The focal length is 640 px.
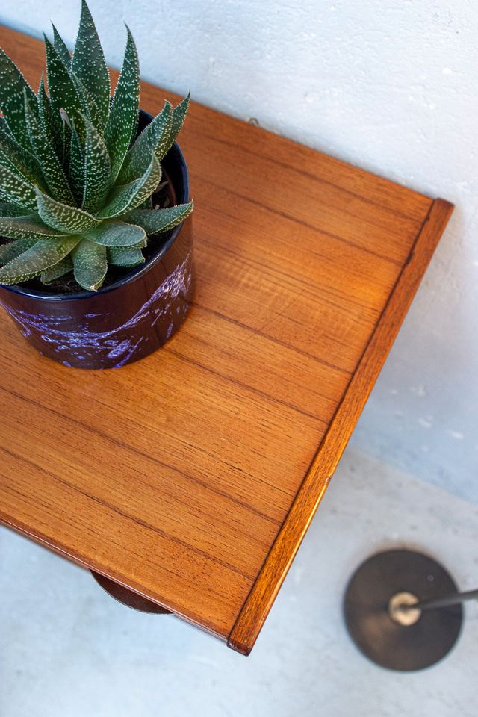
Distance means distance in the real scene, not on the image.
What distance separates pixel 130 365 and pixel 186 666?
842 mm

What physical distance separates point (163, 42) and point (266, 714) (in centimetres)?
117

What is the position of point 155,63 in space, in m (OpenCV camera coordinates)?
(-0.10, -0.36, 0.79)

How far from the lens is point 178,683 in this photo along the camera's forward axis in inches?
49.4

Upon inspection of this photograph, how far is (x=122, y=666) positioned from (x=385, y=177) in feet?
3.40

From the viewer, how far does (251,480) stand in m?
0.63

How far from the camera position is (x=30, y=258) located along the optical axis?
0.49m

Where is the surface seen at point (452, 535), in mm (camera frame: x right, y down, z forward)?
(461, 383, 1386)

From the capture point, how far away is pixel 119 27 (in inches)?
29.8

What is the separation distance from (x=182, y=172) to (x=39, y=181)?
125mm

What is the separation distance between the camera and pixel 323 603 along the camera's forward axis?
1319 mm

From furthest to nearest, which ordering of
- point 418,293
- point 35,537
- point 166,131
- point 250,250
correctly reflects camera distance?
point 418,293, point 250,250, point 35,537, point 166,131

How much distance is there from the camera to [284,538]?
0.60m

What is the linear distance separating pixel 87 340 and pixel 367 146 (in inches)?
16.3

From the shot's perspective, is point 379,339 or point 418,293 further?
point 418,293

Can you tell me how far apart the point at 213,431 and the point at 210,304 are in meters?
0.14

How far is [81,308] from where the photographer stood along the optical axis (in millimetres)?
530

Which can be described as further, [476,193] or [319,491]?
[476,193]

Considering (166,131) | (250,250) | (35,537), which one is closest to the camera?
(166,131)

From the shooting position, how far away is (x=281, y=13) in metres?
0.67

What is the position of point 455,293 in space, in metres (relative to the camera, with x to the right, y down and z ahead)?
(0.30, -0.09, 0.89)

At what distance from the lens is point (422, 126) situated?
708 millimetres
